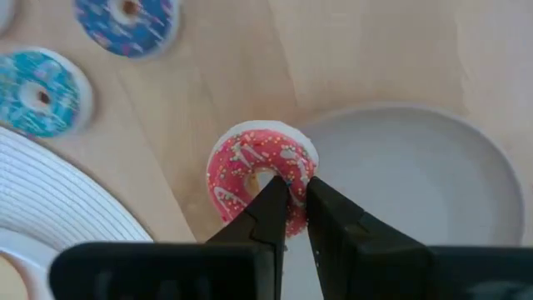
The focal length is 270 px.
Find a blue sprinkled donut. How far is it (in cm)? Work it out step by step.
Location: (45, 87)
Opposite edges: (46, 49), (46, 137)
Size in the image = 137 - 49 = 88 px
Physical size ≈ 4.7 cm
Depth = focal length * physical size / size in the image = 270 * 4.7 / 88 = 14.4 cm
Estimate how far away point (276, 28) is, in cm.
14.9
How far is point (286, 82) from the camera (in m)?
0.158
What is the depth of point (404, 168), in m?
0.173
